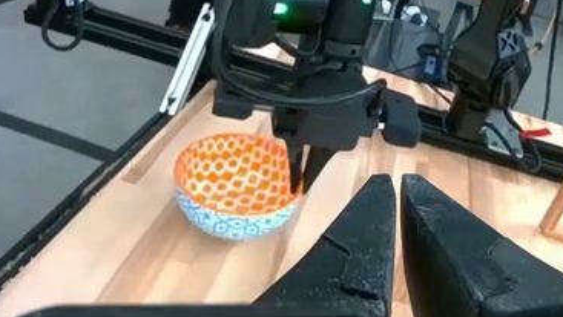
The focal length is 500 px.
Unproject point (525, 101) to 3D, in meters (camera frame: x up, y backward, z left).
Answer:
(0.334, -2.801, -1.454)

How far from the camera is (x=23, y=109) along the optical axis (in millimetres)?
1973

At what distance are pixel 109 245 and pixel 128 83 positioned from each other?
1.888 m

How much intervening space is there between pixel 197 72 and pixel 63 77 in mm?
1728

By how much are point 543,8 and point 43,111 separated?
3.826 m

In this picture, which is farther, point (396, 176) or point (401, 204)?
point (396, 176)

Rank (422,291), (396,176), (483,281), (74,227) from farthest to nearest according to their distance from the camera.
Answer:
(396,176) > (74,227) > (422,291) > (483,281)

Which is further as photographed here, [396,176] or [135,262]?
[396,176]

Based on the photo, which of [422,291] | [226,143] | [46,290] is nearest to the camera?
[422,291]

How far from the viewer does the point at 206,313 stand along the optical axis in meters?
0.040

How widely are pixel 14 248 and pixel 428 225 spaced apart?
0.434 metres

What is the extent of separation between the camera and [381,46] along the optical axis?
8.499ft

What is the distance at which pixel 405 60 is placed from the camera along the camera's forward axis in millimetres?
2548

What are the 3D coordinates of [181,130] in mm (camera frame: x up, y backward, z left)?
(33, -609, 114)

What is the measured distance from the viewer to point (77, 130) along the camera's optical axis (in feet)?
6.315

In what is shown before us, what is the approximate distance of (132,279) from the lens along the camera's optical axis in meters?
0.436

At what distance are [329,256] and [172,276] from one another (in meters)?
0.393

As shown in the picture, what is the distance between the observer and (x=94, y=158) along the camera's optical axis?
71.82 inches

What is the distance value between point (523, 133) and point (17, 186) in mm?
1532

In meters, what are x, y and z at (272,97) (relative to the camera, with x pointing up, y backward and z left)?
(0.050, -0.409, 0.006)

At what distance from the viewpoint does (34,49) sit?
2.324m

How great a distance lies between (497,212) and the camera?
1.892ft

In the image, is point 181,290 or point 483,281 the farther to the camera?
point 181,290
